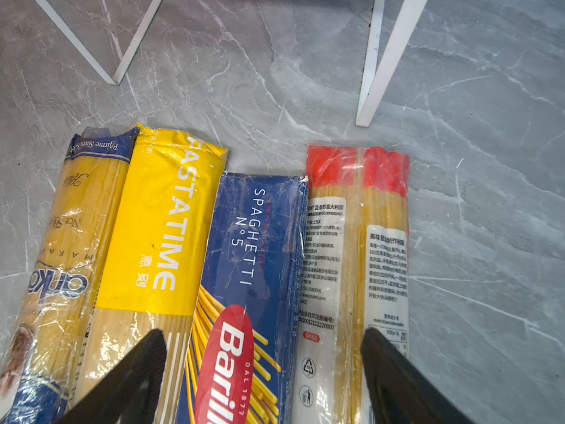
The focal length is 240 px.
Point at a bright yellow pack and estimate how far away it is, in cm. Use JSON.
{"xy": [146, 299], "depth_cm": 17.4}
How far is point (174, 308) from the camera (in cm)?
17.4
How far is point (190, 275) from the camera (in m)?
0.184
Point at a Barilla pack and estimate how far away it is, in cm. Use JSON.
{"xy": [236, 389], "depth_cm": 14.2}
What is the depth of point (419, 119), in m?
0.234
